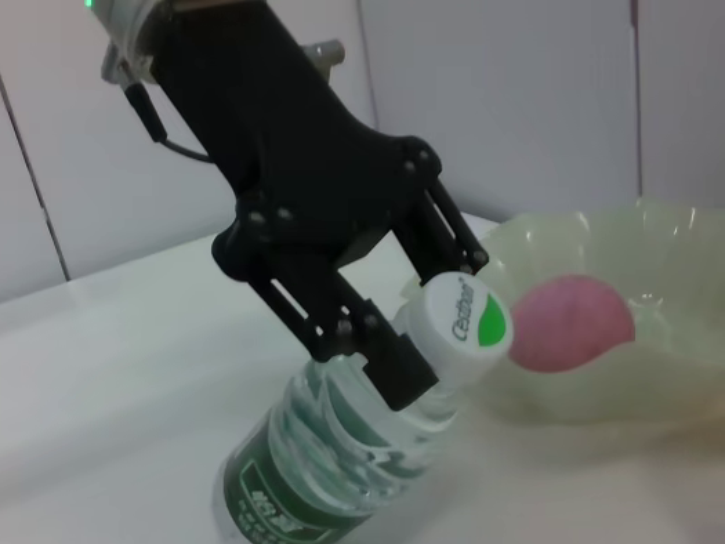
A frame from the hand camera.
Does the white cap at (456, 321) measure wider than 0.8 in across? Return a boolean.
true
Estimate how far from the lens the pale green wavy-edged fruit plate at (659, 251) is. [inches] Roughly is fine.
21
